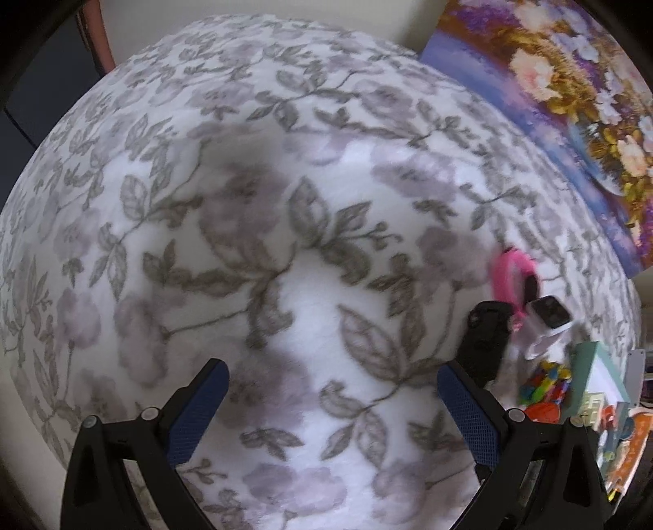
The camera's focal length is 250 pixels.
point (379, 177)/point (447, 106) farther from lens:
point (447, 106)
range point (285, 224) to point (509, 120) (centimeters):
36.8
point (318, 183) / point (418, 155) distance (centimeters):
8.4
